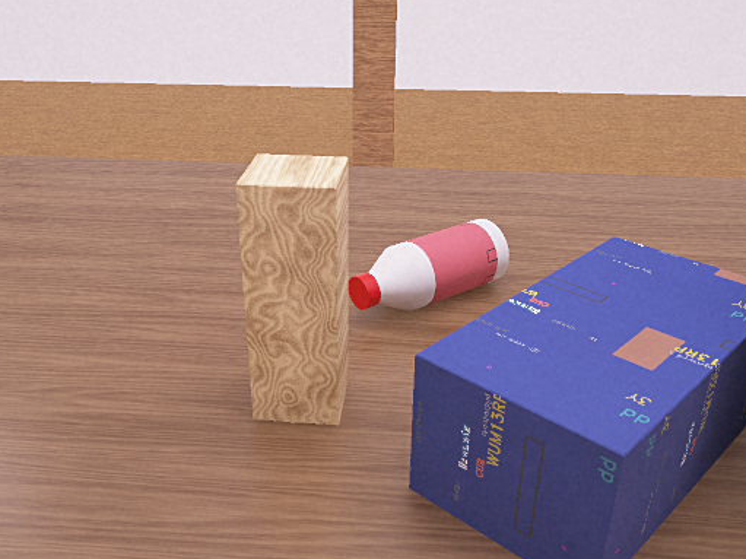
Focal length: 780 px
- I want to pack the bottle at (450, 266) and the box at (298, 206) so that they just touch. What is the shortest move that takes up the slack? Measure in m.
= 0.076
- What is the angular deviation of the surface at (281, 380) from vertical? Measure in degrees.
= 0
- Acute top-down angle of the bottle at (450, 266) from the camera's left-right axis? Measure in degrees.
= 37
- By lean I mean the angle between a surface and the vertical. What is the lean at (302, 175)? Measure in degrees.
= 90
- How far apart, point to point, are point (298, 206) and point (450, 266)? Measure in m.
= 0.240
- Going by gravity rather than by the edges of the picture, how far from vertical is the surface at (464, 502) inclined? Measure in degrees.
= 0
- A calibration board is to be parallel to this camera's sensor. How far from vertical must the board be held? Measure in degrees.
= 27
